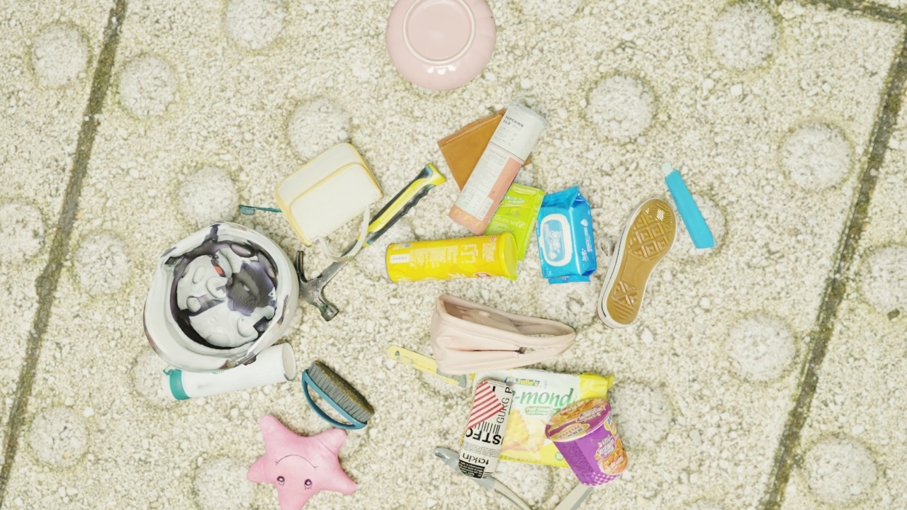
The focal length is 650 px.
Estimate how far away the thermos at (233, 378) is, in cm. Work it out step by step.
Opposite edges: (163, 388), (295, 360)
Real span parallel to the image plane ~ 23.6 cm
Span in pixels = sqrt((295 - 163)**2 + (388 - 360)**2) = 135 px
Depth = focal length * real span / span in pixels = 650 * 23.6 / 135 = 113.6 cm
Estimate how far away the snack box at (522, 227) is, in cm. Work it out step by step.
Opposite edges: (544, 192), (518, 267)
Real span parallel to the image plane ~ 13.3 cm
Span in pixels = sqrt((544 - 518)**2 + (267 - 192)**2) = 79 px
Depth = focal length * real span / span in pixels = 650 * 13.3 / 79 = 109.4 cm
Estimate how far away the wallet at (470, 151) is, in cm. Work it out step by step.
Opposite edges: (503, 109), (458, 188)
Real span parallel to the image plane ~ 15.4 cm
Span in pixels = sqrt((503 - 458)**2 + (188 - 109)**2) = 91 px
Depth = focal length * real span / span in pixels = 650 * 15.4 / 91 = 110.0 cm
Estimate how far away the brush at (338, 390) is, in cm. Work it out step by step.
Opposite edges: (302, 371), (364, 426)
Real span parallel to the image plane ~ 14.2 cm
Span in pixels = sqrt((364 - 302)**2 + (426 - 371)**2) = 83 px
Depth = focal length * real span / span in pixels = 650 * 14.2 / 83 = 111.2 cm
